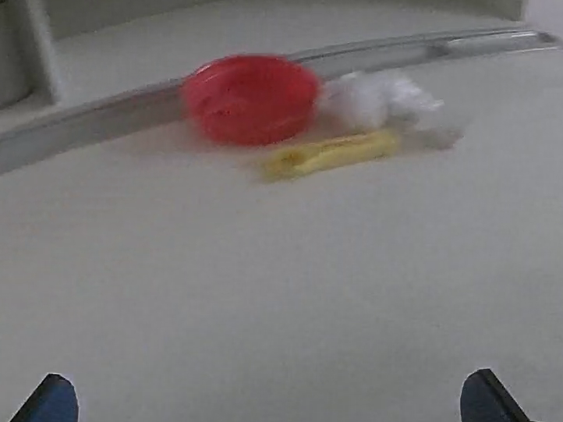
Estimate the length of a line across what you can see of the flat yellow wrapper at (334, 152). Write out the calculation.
Actual span ~ 8.3 cm
Endpoints: (260, 170), (398, 137)
Span in pixels = sqrt((398 - 260)**2 + (170 - 137)**2) = 142 px
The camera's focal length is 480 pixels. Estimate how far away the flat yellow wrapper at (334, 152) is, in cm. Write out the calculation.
Distance from the camera = focal length * actual span / span in pixels = 480 * 8.3 / 142 = 28.1 cm
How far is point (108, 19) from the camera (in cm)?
42.1
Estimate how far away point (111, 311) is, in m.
0.199
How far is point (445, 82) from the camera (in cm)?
33.5
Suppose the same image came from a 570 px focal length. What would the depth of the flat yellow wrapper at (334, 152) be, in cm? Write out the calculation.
Distance from the camera = focal length * actual span / span in pixels = 570 * 8.3 / 142 = 33.3 cm
